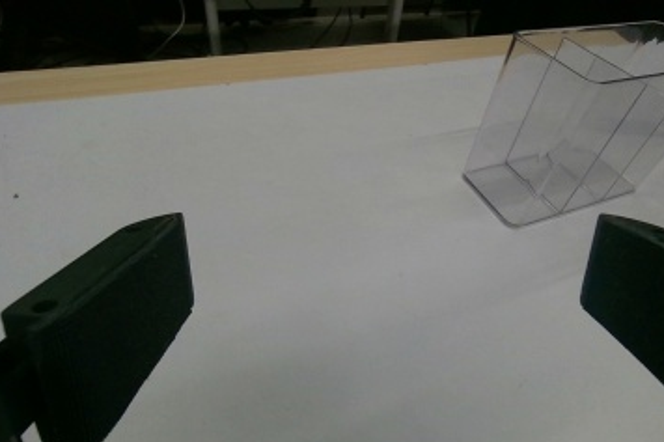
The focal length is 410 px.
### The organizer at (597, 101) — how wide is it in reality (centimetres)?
Side to side, the width of the organizer at (597, 101) is about 15.8 cm.

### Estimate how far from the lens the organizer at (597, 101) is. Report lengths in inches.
The organizer at (597, 101) appears at a camera distance of 7.8 in.

